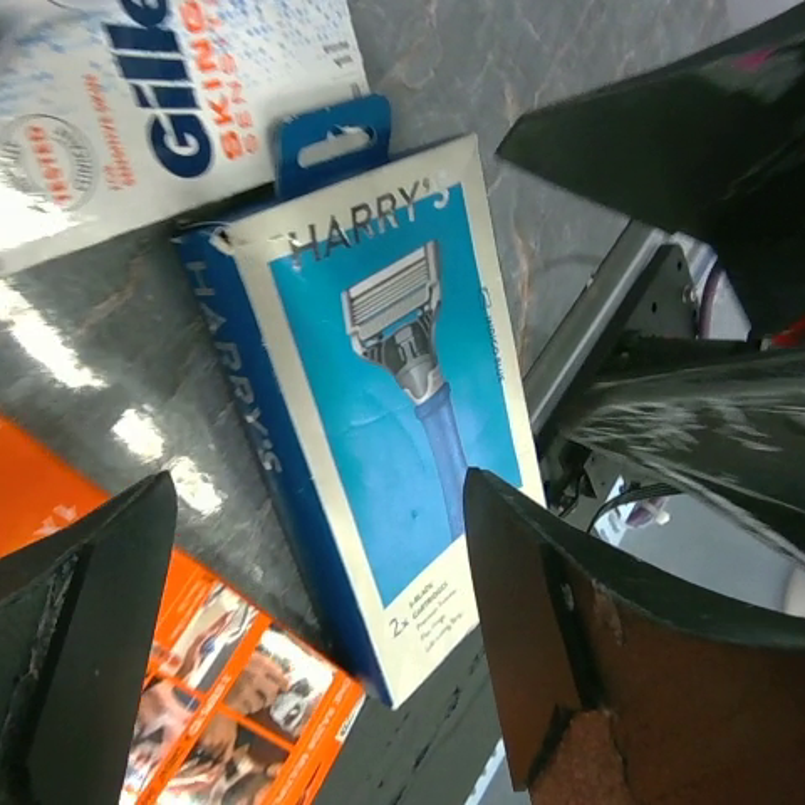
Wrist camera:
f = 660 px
Query: Would the left arm have the shorter reach to the box at pixel 245,713, if arms stood at the photo's left and right edges?
A: no B: yes
Result: B
Query: If this picture were projected onto a screen, which side would the box at pixel 245,713 be on for the audience in front: left or right?
A: right B: left
Result: B
